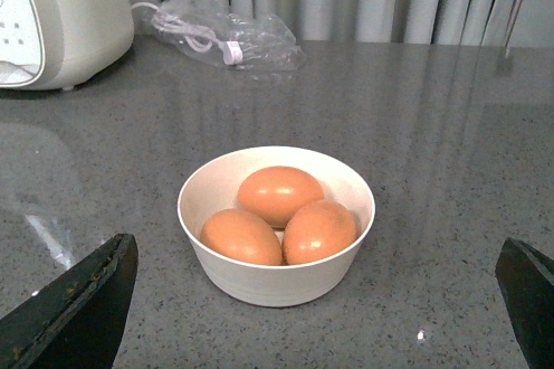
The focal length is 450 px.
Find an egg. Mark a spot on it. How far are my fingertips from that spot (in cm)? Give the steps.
Where the fingertips would meet: at (309, 250), depth ≈ 10.0 cm
Egg: at (322, 228), depth ≈ 25.3 cm
Forward = object depth - fingertip depth = 25.3 - 10.0 = 15.3 cm
Right of the fingertips ≈ 1.9 cm
Down from the fingertips ≈ 2.2 cm
Distance = √(forward² + right² + down²) = √(15.3² + 1.9² + 2.2²) = 15.6 cm
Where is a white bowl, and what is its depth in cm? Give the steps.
Location: (208, 192)
Edge pixels: (187, 179), (351, 261)
Size in the image = √((351 - 187)² + (261 - 179)²) = 183 px
Real size ≈ 11.3 cm
Distance = focal length × real size / size in the image = 450 × 11.3 / 183 = 27.8 cm
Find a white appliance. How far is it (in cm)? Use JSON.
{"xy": [24, 2], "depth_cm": 42.8}
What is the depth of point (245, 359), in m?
0.231
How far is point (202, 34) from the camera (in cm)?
64.8
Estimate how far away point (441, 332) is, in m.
0.246
